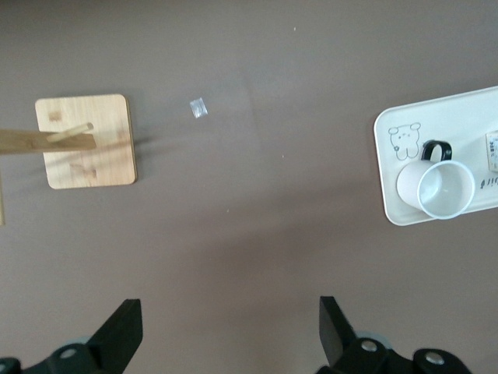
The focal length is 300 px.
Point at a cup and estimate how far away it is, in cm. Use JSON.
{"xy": [440, 188], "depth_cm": 56.3}
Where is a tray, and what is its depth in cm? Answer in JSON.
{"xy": [461, 120], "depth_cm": 54.5}
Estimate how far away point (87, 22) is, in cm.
51.3
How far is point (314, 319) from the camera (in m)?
0.604
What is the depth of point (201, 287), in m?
0.591
